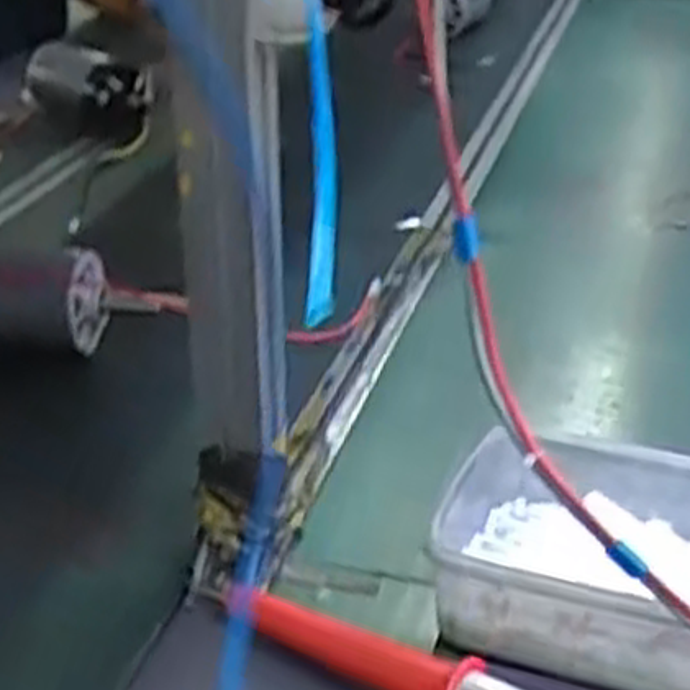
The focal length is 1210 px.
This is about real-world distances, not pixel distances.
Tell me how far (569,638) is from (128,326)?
0.505m

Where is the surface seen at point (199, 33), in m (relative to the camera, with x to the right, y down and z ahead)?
(-0.070, -0.148, 0.601)

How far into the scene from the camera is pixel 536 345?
129.6 cm

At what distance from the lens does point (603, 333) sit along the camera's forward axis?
4.147ft

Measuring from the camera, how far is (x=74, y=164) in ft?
4.364

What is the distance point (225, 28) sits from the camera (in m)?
0.591

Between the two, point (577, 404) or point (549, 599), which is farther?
point (577, 404)

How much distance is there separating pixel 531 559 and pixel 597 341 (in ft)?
1.960

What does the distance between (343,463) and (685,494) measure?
0.254 m

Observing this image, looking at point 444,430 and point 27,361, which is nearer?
point 444,430

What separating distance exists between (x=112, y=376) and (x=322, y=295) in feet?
2.078

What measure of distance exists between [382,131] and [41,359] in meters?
0.365

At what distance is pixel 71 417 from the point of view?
3.198 ft

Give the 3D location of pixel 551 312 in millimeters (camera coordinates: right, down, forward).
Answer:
(217, -33, 1279)

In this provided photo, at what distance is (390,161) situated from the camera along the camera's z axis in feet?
3.767

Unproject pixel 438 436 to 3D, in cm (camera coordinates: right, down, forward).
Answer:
(6.9, 6.8, 89.0)

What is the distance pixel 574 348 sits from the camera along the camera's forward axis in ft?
4.229

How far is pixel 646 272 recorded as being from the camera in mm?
1292

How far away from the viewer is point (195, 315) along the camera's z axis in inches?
26.87

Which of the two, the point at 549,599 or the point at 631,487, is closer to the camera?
the point at 549,599

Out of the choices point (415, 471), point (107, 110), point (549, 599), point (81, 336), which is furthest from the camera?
point (107, 110)

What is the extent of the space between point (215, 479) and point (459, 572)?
0.156 m

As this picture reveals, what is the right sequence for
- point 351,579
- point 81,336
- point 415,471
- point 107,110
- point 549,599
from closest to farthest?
1. point 549,599
2. point 351,579
3. point 415,471
4. point 81,336
5. point 107,110
